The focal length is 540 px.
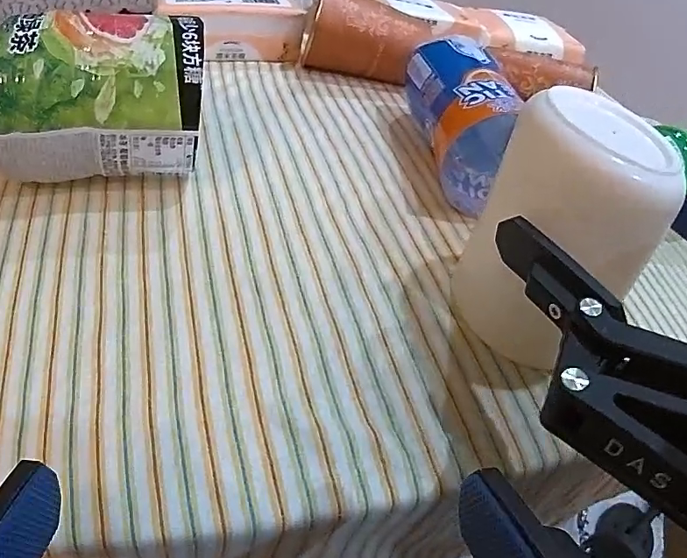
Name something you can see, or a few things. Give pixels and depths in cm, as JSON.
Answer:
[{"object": "blue-orange soda bottle", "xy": [469, 121], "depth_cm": 25.5}, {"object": "cup", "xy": [565, 208], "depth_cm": 17.3}, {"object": "orange box", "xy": [232, 16], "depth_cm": 35.9}, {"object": "green snack bag", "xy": [92, 103], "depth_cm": 19.9}]

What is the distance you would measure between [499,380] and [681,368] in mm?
88

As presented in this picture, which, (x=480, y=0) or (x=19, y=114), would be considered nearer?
(x=19, y=114)

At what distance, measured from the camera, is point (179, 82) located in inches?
8.21

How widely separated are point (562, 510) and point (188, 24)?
28.7 centimetres

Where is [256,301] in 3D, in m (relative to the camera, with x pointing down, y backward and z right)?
(0.009, -0.212, -0.034)

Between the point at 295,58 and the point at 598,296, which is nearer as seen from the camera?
the point at 598,296

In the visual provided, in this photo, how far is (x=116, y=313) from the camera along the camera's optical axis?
0.193 m

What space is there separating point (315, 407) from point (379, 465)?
3.0 cm

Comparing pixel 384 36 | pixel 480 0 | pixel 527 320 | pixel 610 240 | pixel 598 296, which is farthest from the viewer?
pixel 480 0

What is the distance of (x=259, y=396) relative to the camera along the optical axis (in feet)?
0.592

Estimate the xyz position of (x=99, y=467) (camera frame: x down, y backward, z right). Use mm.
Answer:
(59, -148, -75)

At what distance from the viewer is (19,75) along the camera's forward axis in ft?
0.598

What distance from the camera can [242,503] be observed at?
5.97 inches

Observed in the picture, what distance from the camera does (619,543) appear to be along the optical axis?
790mm

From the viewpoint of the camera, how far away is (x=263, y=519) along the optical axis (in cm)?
14.9

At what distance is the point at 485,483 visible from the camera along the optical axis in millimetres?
102

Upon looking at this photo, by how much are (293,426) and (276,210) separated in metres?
0.117
